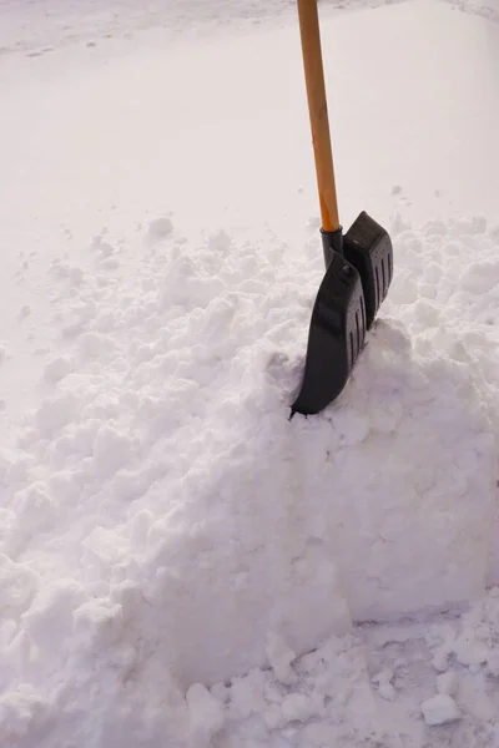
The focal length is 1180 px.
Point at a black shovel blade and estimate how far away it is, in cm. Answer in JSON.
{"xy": [332, 337], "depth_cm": 252.0}
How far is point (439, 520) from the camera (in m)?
2.588
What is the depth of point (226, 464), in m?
2.531
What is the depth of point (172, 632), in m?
2.492
